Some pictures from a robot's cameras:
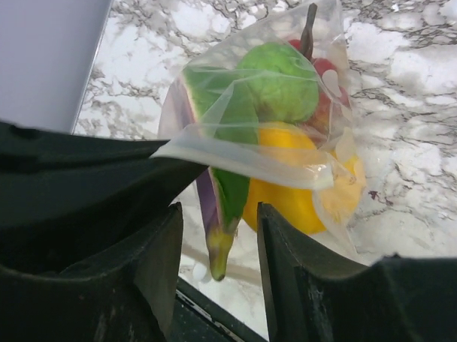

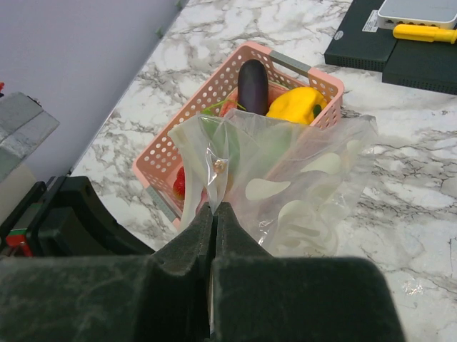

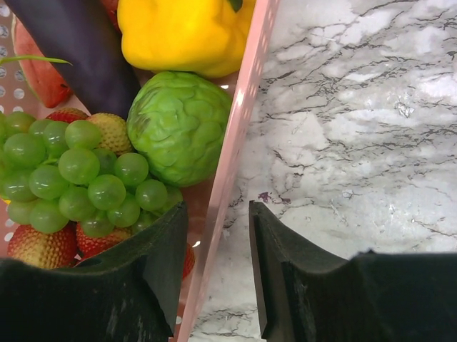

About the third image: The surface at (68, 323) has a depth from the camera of 45 mm.
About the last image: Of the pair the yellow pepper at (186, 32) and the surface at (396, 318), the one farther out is the yellow pepper at (186, 32).
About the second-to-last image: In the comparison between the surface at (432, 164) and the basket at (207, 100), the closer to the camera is the surface at (432, 164).
